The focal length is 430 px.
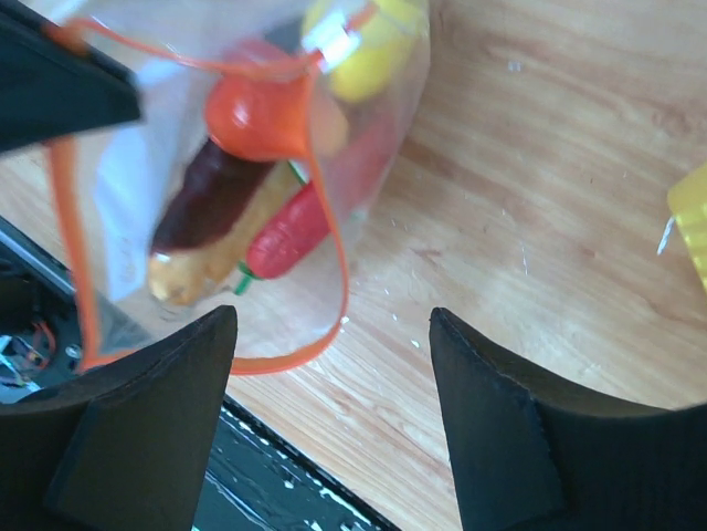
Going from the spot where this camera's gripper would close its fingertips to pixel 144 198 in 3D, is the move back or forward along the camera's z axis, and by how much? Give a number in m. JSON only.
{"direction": "forward", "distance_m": 0.066}

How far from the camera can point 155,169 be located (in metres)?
0.211

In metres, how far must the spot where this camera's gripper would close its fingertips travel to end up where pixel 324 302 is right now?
0.210

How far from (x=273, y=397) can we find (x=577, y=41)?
1.184 feet

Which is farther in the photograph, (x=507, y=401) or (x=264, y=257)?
(x=264, y=257)

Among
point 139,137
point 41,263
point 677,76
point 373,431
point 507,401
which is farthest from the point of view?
point 41,263

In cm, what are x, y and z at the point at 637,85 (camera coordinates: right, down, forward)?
(19.3, -11.8, 28.5)

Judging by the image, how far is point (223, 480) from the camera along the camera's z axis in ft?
1.284

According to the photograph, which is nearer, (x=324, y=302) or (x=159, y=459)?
(x=159, y=459)

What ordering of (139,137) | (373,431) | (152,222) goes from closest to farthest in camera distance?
(139,137) < (152,222) < (373,431)

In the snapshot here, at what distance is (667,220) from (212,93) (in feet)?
0.967

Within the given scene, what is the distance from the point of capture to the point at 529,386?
0.267 feet

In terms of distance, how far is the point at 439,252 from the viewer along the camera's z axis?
12.93 inches

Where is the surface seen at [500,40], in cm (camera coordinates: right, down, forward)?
(11.0, -16.2, 31.0)

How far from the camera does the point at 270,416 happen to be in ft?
1.235

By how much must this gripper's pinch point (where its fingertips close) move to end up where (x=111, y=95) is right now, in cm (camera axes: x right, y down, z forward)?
(-8.1, -8.0, 0.6)

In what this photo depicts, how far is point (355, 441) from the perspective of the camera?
35.3cm

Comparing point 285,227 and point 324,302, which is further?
point 324,302

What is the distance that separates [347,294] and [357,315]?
20 mm

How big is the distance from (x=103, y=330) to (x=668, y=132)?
0.367 meters

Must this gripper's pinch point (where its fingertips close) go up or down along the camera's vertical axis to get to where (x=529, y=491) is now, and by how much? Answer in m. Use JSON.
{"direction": "down", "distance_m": 0.018}

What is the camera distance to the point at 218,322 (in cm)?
13.0

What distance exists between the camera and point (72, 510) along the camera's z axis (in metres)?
0.066

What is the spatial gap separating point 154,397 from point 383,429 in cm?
28.8

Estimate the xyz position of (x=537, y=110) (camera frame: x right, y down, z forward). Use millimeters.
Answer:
(133, -109, 304)

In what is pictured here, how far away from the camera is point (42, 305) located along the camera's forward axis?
17.67 inches

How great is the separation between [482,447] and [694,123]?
0.978ft
